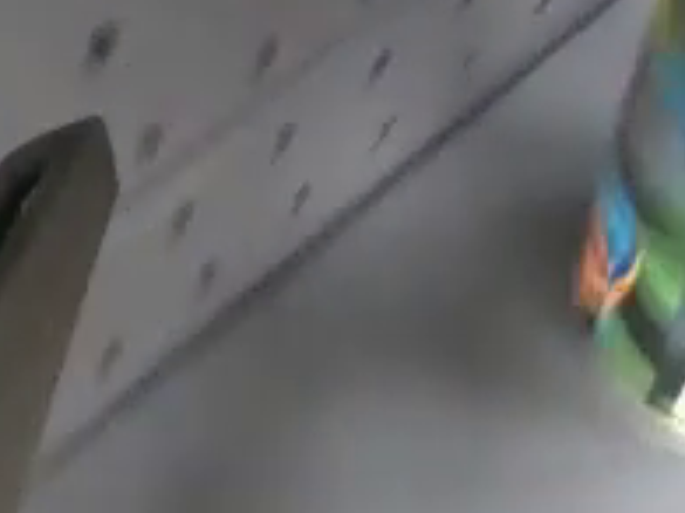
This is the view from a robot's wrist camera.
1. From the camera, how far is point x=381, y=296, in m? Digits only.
0.251
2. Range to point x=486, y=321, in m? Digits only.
0.246
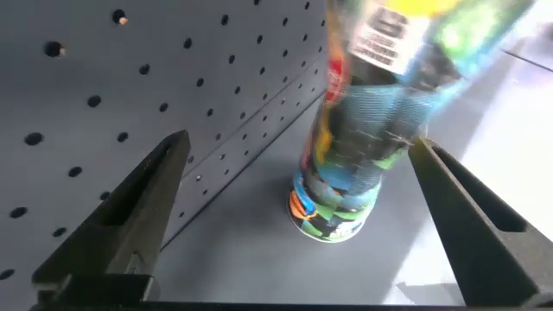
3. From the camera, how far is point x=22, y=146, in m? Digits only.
0.102
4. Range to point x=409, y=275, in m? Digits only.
0.212
